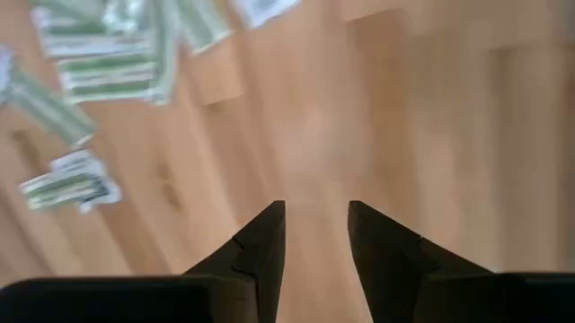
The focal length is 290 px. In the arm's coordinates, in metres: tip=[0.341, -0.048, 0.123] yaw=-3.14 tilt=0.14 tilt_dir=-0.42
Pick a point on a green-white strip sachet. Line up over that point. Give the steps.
Green-white strip sachet: at (58, 116)
Where the gripper would land: (326, 135)
Gap right in the picture ~ -0.230 m
Gap up in the picture ~ 0.013 m
Picture right, in the arm's axes = (cos(yaw), sin(yaw)) = (cos(-3.14), sin(-3.14)) = (-1.000, -0.002)
Picture up, in the arm's axes = (-sin(yaw), cos(yaw)) = (0.002, -1.000)
Move = gap right * picture right + gap up * picture up = -0.230 * (-1.000, -0.002) + 0.013 * (0.002, -1.000) = (0.230, -0.013) m
Goal = tip + move = (0.341, -0.048) + (0.230, -0.013) = (0.571, -0.061) m
Length of the move = sqrt(0.230**2 + (-0.013)**2) = 0.230 m
Lined up before moving (within 0.02 m)? 0.230 >= 0.02, so no
